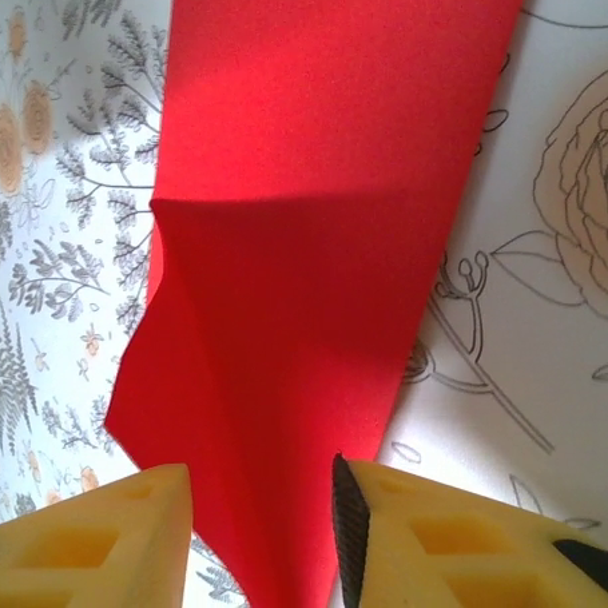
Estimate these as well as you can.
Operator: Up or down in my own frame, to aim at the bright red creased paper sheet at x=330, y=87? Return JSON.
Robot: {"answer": "up"}
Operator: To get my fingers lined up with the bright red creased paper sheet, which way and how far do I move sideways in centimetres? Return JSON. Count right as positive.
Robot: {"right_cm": 1.4}
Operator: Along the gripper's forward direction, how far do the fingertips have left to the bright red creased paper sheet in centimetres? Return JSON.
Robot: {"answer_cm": 4.7}
